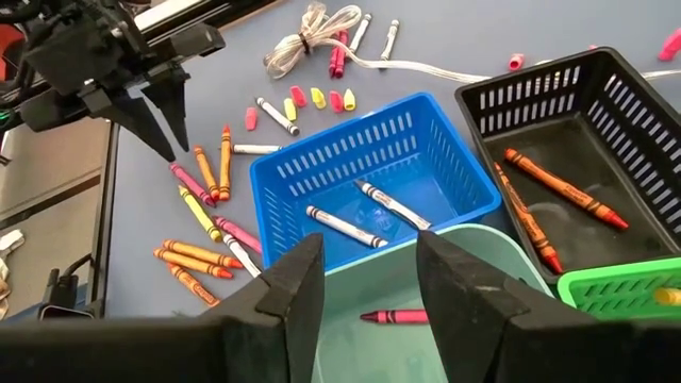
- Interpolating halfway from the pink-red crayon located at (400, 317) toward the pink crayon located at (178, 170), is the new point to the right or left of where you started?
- Left
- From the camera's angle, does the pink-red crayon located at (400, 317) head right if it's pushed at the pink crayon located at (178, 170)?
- No
